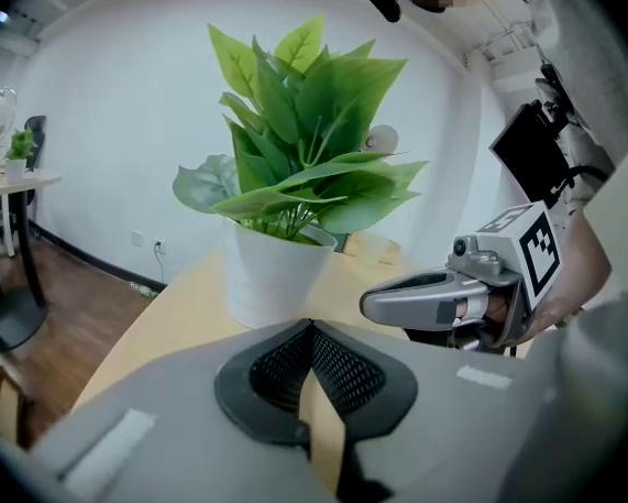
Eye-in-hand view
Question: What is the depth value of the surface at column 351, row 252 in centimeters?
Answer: Approximately 51.6 centimetres

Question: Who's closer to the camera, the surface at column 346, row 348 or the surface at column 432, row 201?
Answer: The surface at column 346, row 348

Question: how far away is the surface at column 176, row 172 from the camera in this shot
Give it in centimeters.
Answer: Approximately 69.0 centimetres

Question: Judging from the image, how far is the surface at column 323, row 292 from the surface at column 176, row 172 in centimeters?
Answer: Approximately 100.2 centimetres

